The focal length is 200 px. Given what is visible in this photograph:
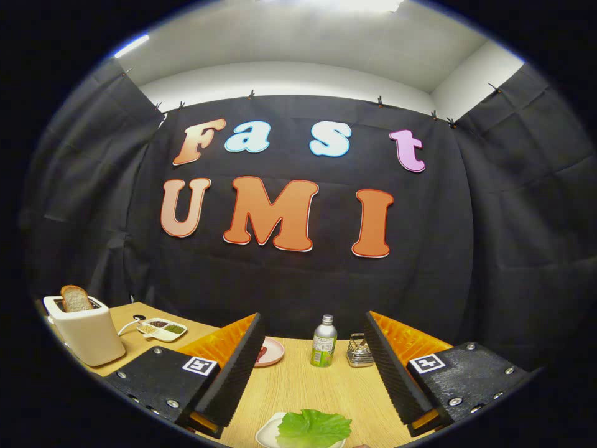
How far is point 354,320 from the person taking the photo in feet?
2.306

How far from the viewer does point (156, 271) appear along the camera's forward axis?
0.880m

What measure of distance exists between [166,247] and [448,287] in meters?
1.359

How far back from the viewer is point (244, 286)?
0.783 m

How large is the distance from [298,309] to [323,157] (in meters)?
0.743

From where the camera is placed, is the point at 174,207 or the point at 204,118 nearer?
the point at 174,207

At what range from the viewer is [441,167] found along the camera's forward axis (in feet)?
2.650

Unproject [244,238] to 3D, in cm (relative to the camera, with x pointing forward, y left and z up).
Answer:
(81.6, 22.1, -6.4)

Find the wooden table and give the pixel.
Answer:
(310, 389)

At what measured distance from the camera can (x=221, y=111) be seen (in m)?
1.028

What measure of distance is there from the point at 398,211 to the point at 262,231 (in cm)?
57.3

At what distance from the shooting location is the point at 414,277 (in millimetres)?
718

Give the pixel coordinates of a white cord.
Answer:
[123,330]

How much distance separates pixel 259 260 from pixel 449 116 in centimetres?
166.9

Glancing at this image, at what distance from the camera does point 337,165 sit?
2.783 ft

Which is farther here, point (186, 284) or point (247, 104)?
point (247, 104)

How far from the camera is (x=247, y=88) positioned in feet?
3.958

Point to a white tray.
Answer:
(266, 432)

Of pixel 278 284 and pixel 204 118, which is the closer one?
pixel 278 284

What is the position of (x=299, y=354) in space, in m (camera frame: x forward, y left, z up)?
(0.505, 0.007, -0.459)
